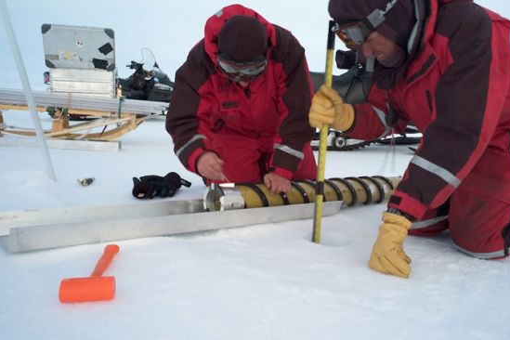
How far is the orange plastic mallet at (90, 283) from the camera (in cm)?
97.0
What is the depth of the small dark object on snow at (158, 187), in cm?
231.4
